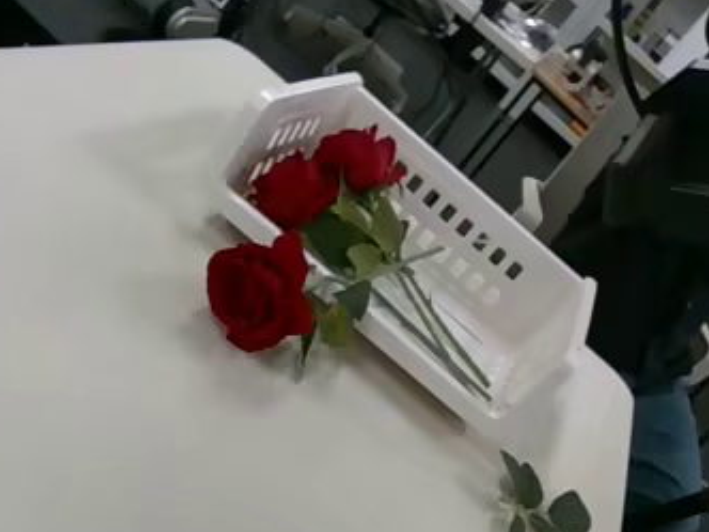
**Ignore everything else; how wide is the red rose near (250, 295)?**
2.7 inches

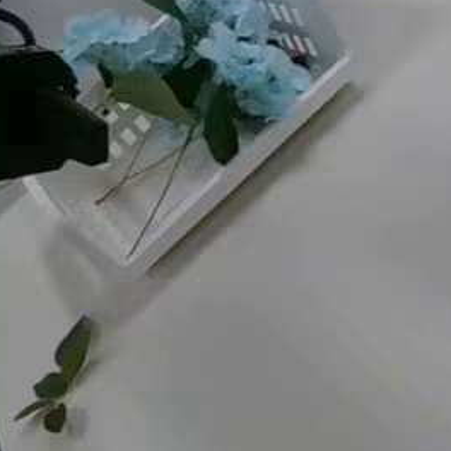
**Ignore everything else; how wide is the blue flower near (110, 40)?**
2.5 inches

